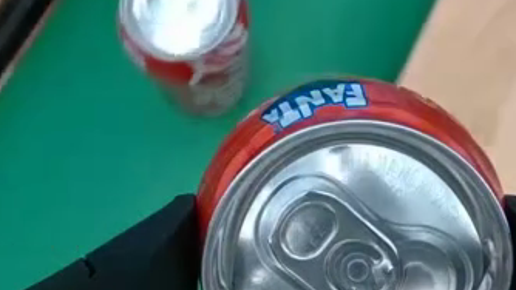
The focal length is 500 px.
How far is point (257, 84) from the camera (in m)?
0.35
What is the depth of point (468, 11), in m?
0.33
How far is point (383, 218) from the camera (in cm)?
8.2
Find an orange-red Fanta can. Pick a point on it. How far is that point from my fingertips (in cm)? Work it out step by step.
Where the fingertips would meet: at (349, 219), depth ~ 11.0 cm
Orange-red Fanta can: at (343, 235), depth ~ 8.2 cm
Forward = object depth - fingertip depth = 8.2 - 11.0 = -2.8 cm
Right of the fingertips ~ -0.3 cm
Down from the fingertips ~ -0.2 cm
Distance = sqrt(forward**2 + right**2 + down**2) = sqrt((-2.8)**2 + (-0.3)**2 + (-0.2)**2) = 2.8 cm
